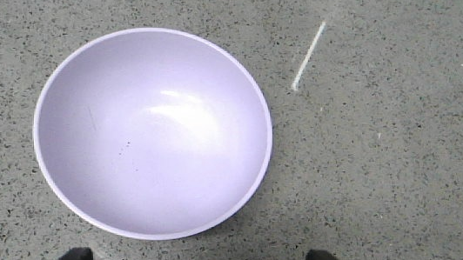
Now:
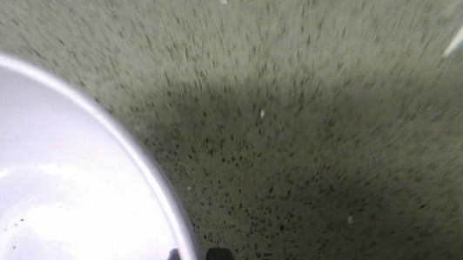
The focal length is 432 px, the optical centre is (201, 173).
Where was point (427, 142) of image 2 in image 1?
[287, 57]
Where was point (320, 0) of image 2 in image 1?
out of view
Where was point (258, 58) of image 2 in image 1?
[175, 3]
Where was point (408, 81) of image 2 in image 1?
[273, 23]
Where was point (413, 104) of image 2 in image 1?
[277, 36]
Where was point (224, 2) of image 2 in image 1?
out of view
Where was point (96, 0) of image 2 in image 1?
out of view
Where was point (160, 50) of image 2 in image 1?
out of view
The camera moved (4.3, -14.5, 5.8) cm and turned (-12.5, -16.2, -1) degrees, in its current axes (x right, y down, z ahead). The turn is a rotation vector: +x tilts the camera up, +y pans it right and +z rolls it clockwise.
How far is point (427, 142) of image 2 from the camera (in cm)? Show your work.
Same point in image 1: (287, 57)
Lens distortion: small
With the camera's turn undone = (287, 57) rotated by (12.5, 16.2, 1) degrees = (445, -70)
Shift in y = -70 - 142 = -212 px
Pixels from centre = -70 - 173 = -243 px
Depth = (focal length * move down - pixels from centre * move ahead) / shift = (432 * (-14.5) - (-243) * 5.8) / (-212) = (-6264 - (-1409.4)) / (-212) = -4854.6 / (-212) = 22.9 cm
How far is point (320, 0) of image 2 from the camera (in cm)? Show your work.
Same point in image 1: out of view, so can't triangulate
Estimated depth ~ 24.9 cm
